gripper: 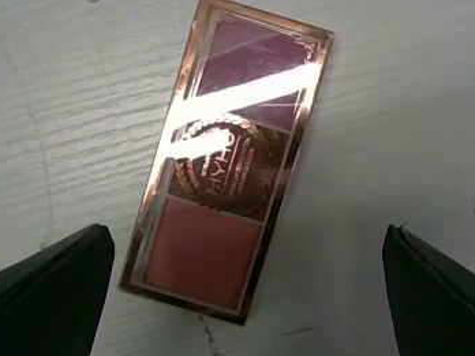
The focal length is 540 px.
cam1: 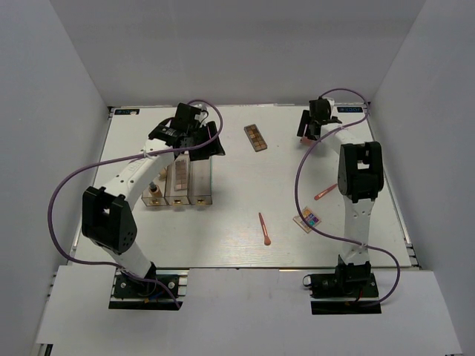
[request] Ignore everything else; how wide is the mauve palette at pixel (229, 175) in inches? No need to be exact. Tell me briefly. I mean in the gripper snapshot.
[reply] Close to 2 inches.
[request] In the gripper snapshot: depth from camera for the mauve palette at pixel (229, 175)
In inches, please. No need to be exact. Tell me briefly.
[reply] About 7 inches from the camera.
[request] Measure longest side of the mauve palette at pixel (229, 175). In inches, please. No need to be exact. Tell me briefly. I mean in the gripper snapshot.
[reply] I'd say 4 inches.
